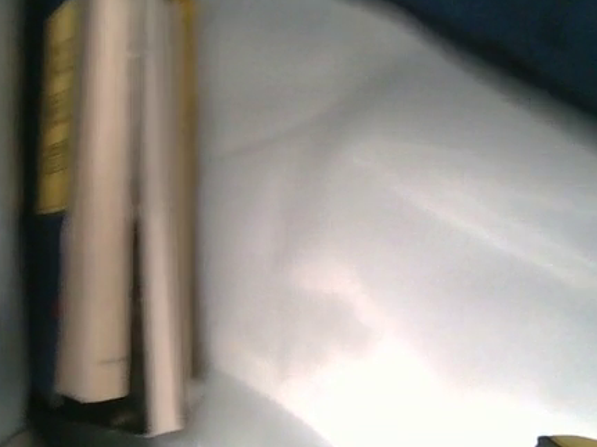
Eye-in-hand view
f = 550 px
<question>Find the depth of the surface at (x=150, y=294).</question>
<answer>24.9 cm from the camera.</answer>
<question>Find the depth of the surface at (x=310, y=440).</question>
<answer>24.8 cm from the camera.</answer>
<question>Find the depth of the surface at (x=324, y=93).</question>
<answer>25.6 cm from the camera.</answer>
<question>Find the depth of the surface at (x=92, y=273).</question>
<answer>23.7 cm from the camera.</answer>
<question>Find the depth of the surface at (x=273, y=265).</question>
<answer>26.7 cm from the camera.</answer>
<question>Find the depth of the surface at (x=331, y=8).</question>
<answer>25.7 cm from the camera.</answer>
